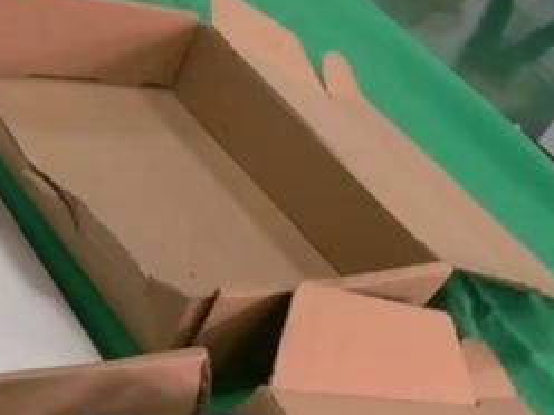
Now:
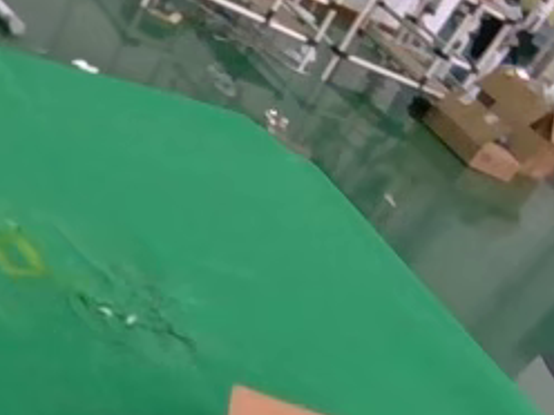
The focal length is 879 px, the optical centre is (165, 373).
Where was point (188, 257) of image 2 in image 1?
out of view
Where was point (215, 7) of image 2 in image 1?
out of view
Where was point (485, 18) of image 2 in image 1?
out of view
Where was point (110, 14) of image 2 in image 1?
out of view
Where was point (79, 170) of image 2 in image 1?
out of view
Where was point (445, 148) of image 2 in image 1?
out of view
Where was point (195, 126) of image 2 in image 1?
out of view
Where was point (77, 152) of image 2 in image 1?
out of view
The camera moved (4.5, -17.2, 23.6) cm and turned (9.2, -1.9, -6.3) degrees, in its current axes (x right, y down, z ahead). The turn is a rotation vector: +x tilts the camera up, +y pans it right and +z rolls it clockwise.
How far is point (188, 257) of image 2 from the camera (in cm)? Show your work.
Same point in image 1: out of view, so can't triangulate
Depth by eye ≈ 60.9 cm
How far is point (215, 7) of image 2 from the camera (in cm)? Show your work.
Same point in image 1: out of view, so can't triangulate
Depth by eye ≈ 460.3 cm
